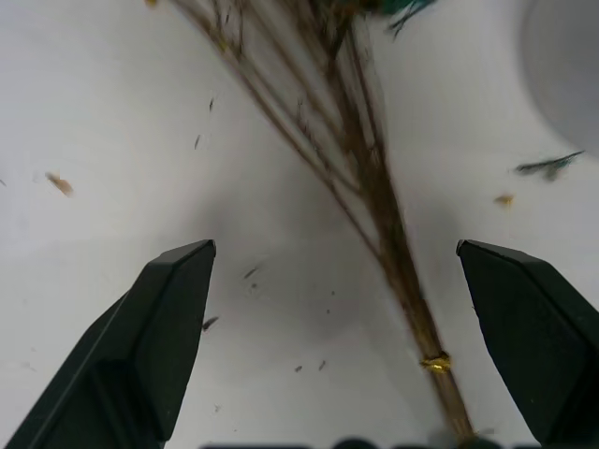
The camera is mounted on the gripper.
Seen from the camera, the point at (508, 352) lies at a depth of 8cm.
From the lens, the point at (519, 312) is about 8cm away.
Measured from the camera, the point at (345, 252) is 12cm away.
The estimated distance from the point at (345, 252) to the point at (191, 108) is 7cm.
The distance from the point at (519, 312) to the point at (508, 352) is 1cm.
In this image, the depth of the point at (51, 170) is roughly 13cm.
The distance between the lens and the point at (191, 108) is 13cm.
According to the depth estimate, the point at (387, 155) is 13cm from the camera.
